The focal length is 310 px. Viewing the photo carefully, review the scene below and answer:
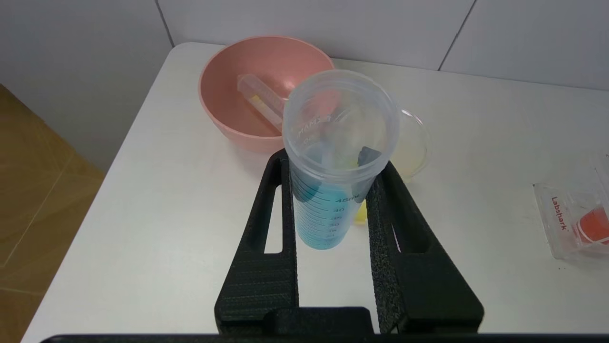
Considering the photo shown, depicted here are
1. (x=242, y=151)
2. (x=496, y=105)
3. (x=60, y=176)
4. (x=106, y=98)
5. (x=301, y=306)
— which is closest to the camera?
(x=301, y=306)

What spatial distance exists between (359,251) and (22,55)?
0.65 meters

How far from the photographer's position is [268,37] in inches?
14.09

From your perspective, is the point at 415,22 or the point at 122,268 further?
the point at 415,22

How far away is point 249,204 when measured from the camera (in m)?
0.34

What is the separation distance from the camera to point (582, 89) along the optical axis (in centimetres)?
44.3

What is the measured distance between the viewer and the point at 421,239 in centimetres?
8.4

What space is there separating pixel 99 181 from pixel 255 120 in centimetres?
105.8

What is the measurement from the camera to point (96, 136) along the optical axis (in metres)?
0.75

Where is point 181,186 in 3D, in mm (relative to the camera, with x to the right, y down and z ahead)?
(-136, 20, 348)

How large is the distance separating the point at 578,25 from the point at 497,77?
100 mm

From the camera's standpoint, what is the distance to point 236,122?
0.37m

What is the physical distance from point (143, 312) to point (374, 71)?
410 mm

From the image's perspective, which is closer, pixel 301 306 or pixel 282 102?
pixel 301 306

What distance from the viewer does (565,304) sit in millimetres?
299

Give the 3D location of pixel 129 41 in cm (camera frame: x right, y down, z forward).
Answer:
(-26.6, -19.8, 47.1)

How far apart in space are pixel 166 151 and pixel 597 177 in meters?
0.47

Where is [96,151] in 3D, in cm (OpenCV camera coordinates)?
(-55.3, -4.7, 82.0)

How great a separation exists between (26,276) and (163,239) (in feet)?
3.36

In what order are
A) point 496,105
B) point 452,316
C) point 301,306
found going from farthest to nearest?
point 496,105
point 301,306
point 452,316

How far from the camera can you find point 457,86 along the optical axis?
43.9cm

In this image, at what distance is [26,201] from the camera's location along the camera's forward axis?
1.11m

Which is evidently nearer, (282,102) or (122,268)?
(122,268)
